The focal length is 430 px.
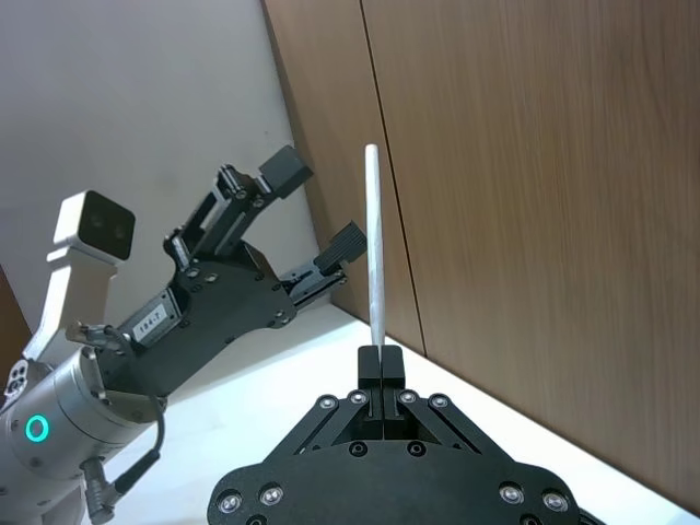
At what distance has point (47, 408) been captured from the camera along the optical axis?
8.67 inches

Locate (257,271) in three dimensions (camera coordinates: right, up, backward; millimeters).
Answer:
(-49, -5, -222)

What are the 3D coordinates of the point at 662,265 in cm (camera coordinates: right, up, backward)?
(21.5, -0.2, -29.5)

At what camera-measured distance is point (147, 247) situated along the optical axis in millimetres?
795

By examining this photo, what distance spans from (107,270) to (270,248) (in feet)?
1.990

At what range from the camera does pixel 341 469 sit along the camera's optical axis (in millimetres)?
110

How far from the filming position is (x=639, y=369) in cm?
33.5

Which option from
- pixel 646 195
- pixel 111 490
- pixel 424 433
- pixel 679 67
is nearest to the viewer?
pixel 424 433

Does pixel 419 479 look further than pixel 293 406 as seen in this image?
No

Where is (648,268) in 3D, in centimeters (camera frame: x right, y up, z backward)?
(21.1, -0.4, -30.4)

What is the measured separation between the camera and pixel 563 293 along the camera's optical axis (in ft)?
1.244

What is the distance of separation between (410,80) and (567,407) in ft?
1.245

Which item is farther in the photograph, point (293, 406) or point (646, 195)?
point (293, 406)

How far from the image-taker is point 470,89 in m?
0.401

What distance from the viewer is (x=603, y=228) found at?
1.068 feet

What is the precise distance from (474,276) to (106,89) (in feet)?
2.200

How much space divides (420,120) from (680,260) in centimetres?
29.3

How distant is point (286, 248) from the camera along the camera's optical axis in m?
0.911

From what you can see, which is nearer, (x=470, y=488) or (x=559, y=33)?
(x=470, y=488)

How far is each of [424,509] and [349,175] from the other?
0.630m

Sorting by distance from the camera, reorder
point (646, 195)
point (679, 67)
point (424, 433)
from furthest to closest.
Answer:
point (646, 195) → point (679, 67) → point (424, 433)

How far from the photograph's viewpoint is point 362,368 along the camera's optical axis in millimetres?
159

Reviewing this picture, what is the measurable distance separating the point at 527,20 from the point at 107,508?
417 millimetres
